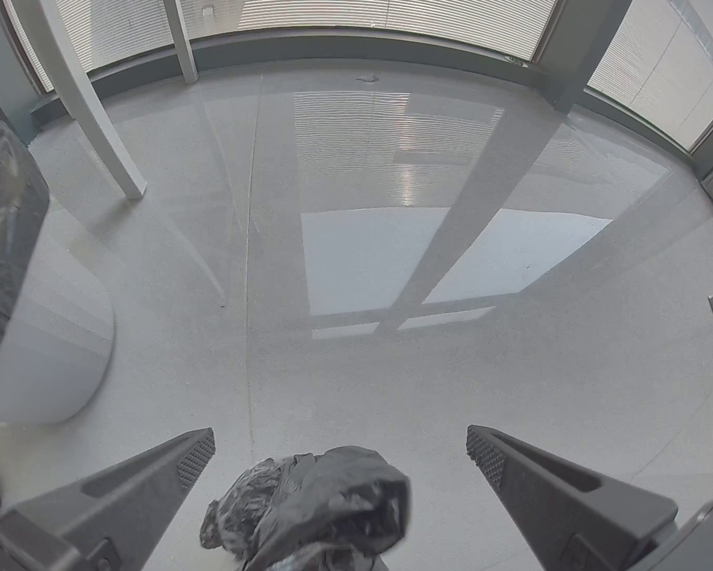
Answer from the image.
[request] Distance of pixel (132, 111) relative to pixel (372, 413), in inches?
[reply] 28.6 inches
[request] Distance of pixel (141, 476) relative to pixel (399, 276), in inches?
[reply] 10.5 inches
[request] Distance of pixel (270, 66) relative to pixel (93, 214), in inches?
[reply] 19.7 inches
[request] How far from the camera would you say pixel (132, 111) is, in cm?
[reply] 41.0 centimeters
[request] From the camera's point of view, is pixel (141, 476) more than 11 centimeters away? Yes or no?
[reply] no
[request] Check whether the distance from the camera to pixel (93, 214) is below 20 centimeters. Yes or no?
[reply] no
